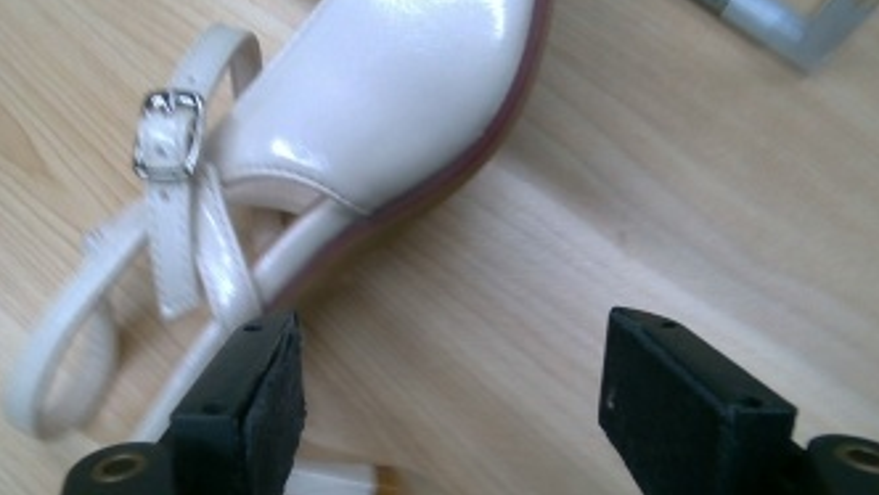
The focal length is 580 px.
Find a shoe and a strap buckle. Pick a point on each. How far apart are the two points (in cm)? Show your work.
Shoe: at (371, 120), depth ≈ 11.4 cm
Strap buckle: at (170, 125), depth ≈ 10.7 cm
Offset across the image ≈ 3.7 cm
Depth offset = 11.4 − 10.7 = 0.7 cm
Total distance = √(offset across the image² + depth offset²) = √(3.7² + 0.7²) = 3.8 cm
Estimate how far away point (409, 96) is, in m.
0.114
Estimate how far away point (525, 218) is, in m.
0.179
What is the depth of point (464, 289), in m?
0.175
